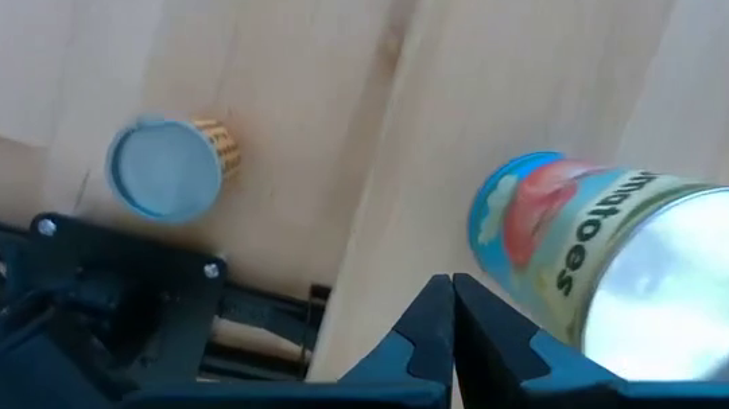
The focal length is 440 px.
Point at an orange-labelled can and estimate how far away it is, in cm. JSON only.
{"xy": [174, 167], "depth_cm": 26.2}
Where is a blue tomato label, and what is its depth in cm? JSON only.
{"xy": [600, 257], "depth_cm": 11.3}
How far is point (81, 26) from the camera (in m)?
0.282
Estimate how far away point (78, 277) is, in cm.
27.9
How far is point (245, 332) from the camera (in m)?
0.344
